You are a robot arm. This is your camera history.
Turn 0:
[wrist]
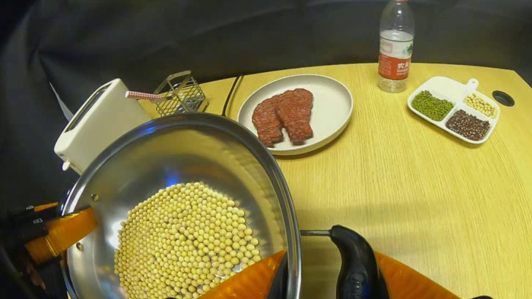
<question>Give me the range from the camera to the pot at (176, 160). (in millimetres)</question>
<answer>249 millimeters</answer>
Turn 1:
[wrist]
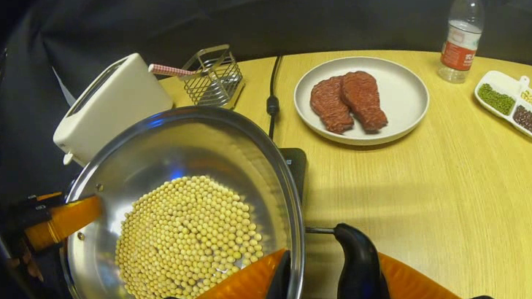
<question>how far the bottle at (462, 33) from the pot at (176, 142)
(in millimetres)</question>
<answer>446 millimeters</answer>
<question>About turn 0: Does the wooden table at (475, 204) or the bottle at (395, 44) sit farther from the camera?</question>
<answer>the bottle</answer>
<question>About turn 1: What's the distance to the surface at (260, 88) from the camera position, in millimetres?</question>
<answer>426 millimeters</answer>
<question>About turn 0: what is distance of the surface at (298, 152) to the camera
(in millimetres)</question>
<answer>343 millimeters</answer>
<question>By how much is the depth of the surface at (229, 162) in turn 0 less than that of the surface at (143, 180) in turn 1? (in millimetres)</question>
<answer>40 millimeters</answer>
